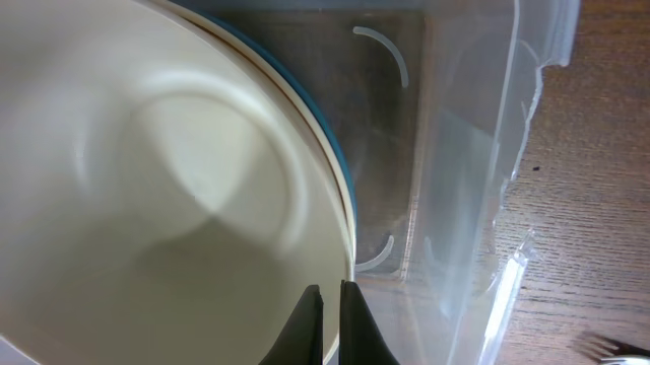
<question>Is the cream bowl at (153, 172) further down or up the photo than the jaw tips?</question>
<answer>Up</answer>
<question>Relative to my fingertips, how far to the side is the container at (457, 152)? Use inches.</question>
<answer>2.9 inches right</answer>
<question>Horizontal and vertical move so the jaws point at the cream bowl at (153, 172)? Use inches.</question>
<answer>3.6 inches left, 0.0 inches up</answer>
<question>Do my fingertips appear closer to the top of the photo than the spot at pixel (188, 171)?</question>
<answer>No</answer>
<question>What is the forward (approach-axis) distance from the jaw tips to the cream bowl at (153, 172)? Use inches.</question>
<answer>3.6 inches</answer>
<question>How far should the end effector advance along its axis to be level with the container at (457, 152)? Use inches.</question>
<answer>4.0 inches</answer>
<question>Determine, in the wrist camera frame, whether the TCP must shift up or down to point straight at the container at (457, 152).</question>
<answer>Up</answer>
